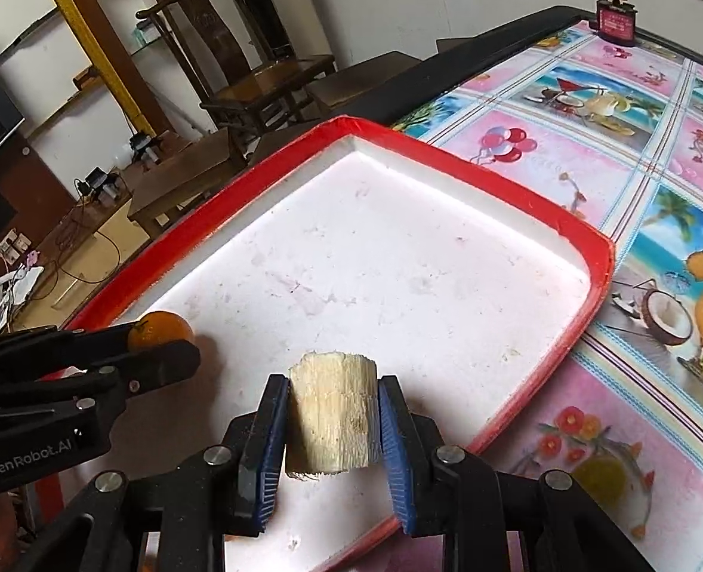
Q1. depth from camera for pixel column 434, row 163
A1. It's roughly 201mm from the lens.

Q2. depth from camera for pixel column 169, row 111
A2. It's roughly 1598mm from the lens.

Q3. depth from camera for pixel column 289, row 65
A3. It's roughly 1299mm from the lens.

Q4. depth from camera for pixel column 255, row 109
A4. It's roughly 1131mm from the lens.

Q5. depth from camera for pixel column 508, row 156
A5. It's roughly 222mm from the lens.

